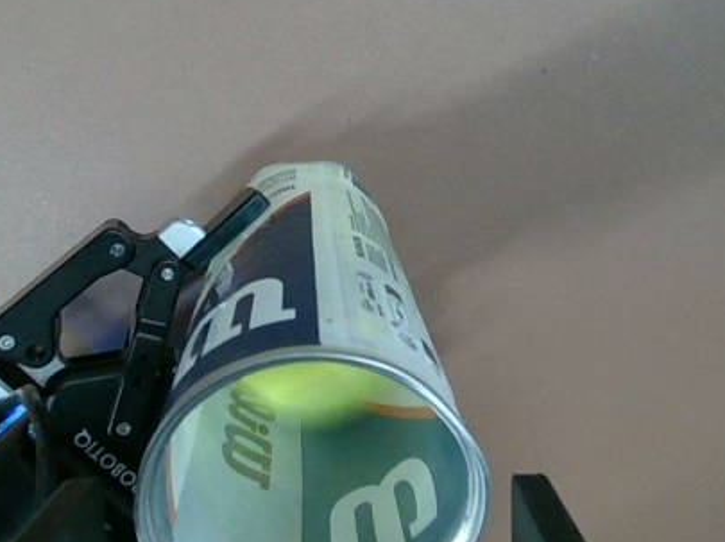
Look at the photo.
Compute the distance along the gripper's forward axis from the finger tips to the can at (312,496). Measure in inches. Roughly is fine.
about 1 in
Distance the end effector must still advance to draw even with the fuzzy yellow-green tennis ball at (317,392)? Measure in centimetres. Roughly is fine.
about 5 cm
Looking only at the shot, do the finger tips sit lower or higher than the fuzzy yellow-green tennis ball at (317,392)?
lower
